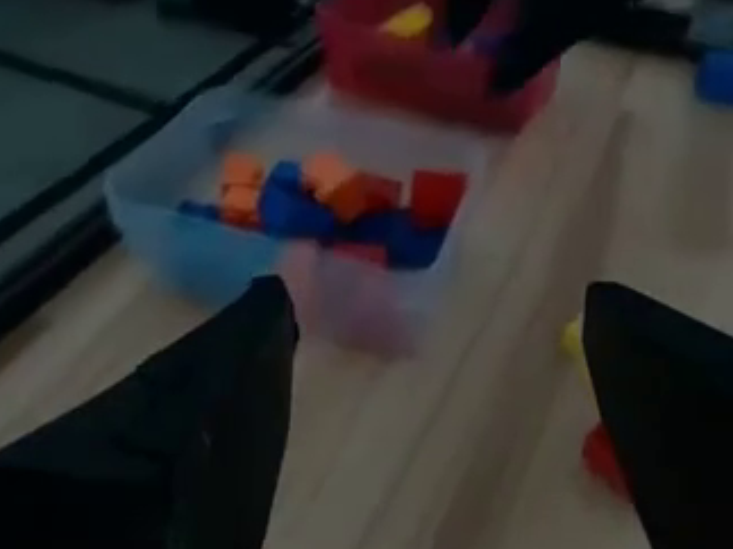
From the camera's perspective, is 'to the right of the orange block @ [239, 164]' a wrong description of where the red block @ [436, 187] is?
Answer: No
If the red block @ [436, 187] tows the orange block @ [239, 164] behind it, which way is the pair heading in the image, right or left?
Answer: Right
